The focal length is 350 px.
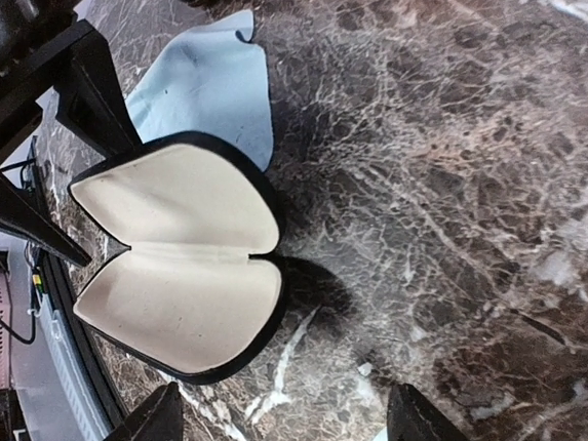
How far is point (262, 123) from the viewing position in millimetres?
165

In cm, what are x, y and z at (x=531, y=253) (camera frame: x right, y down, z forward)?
(7.4, 1.0, 9.3)

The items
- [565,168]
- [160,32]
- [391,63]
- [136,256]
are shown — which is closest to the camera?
[565,168]

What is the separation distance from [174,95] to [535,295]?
0.225m

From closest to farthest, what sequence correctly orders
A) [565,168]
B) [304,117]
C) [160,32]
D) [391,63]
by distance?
[565,168]
[391,63]
[304,117]
[160,32]

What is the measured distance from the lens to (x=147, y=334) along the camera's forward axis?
0.478 ft

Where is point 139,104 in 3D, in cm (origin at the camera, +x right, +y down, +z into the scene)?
(-11.3, -8.6, 23.2)

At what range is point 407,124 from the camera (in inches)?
4.82

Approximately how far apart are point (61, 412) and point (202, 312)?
0.362m

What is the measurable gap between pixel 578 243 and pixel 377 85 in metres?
0.094

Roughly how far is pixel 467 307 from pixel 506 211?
1.31 inches

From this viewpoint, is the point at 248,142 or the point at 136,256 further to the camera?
the point at 136,256

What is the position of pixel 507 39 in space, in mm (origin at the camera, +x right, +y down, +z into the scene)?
(78, -66, 100)

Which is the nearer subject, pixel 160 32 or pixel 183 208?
pixel 183 208

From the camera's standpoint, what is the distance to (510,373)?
9.1 centimetres

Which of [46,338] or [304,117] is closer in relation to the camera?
[304,117]

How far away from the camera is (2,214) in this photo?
0.107m

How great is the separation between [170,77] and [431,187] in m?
0.185

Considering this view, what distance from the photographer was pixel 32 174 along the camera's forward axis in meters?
0.458

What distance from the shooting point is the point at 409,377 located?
11.1 centimetres

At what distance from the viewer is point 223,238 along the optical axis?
15.2 centimetres

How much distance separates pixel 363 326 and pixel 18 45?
0.185 m

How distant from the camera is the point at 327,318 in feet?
0.439
